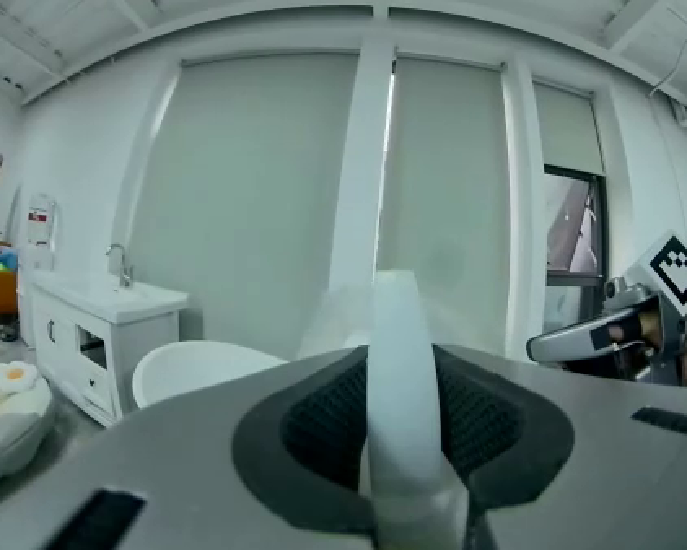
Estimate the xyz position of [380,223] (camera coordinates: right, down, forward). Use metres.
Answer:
(0.194, -0.275, 1.292)

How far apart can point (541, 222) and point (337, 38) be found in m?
1.715

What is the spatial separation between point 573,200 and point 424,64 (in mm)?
1491

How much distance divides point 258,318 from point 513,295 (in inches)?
56.21

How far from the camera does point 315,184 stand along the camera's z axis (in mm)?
1333

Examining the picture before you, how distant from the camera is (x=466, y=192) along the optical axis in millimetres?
1207

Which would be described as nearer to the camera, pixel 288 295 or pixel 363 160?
pixel 363 160

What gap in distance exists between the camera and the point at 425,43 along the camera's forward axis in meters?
1.078

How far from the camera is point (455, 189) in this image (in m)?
1.216

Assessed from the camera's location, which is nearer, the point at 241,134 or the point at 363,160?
the point at 363,160

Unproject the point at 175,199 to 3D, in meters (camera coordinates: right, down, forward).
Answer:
(-1.136, -0.451, 1.477)

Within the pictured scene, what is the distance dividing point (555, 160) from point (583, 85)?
770mm

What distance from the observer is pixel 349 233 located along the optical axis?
1181 millimetres

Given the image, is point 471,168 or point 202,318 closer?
point 471,168

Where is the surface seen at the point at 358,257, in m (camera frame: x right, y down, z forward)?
(0.072, -0.081, 1.178)

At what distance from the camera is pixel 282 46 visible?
1.288 meters

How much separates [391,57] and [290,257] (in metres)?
1.353

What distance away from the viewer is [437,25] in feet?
3.239

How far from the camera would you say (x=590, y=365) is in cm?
16.6

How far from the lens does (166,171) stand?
58.53 inches

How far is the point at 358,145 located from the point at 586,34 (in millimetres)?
1828
